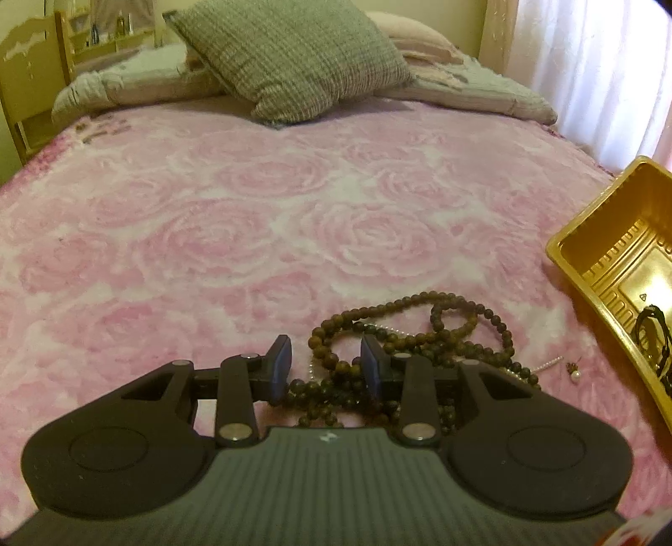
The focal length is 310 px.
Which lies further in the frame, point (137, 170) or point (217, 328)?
point (137, 170)

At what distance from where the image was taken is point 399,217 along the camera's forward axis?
1.016 feet

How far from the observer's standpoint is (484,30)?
1.51 meters

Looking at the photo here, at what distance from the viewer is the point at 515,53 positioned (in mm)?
1307

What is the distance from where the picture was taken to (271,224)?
278 millimetres

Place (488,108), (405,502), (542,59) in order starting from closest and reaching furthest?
(405,502) → (488,108) → (542,59)

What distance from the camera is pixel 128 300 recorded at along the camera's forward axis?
0.19 metres

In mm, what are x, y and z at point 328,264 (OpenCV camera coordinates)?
(0, -1, 248)

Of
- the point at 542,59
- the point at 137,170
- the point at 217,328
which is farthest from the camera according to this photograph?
the point at 542,59

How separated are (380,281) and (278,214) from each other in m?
0.12

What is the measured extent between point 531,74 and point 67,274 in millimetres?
2068

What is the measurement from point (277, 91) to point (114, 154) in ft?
0.94

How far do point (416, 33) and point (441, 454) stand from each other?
929 millimetres

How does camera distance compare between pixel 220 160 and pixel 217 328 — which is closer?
pixel 217 328

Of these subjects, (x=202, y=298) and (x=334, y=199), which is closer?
(x=202, y=298)

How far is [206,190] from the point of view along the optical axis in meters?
0.31

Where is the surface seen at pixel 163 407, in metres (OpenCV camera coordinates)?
(-0.040, 0.035, 0.063)

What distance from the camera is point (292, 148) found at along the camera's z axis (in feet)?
1.37

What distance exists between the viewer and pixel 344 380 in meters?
0.16

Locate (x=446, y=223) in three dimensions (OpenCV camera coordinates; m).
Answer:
(0.125, -0.044, 0.312)

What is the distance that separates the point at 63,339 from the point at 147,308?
73mm

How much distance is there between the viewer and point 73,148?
0.41 m

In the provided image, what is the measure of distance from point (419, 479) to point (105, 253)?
28.3 cm
